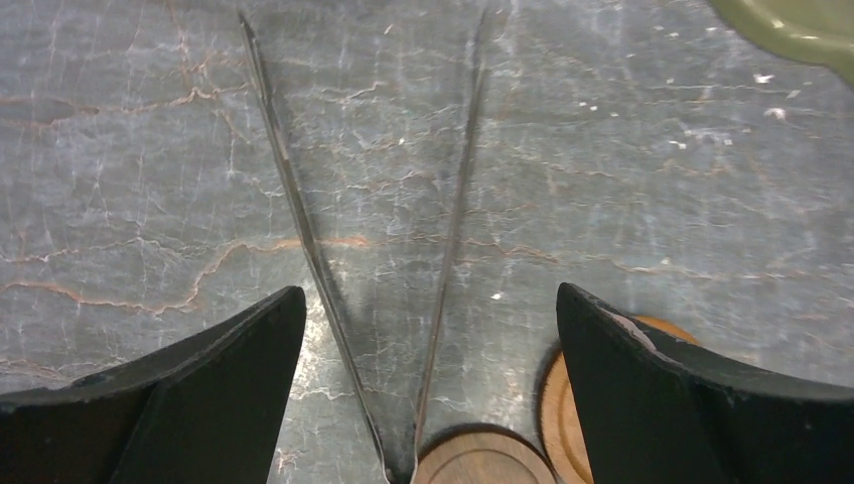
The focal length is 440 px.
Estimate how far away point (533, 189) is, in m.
0.26
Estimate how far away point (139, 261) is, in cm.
23.9
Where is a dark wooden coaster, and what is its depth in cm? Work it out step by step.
Pixel: (481, 456)
Edges: (424, 456), (540, 456)
Apparent span = 540 - 424 = 116 px
True span ≈ 6.3 cm
Distance = focal length · true span / apparent span = 440 · 6.3 / 116 = 23.9 cm
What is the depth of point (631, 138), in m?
0.27
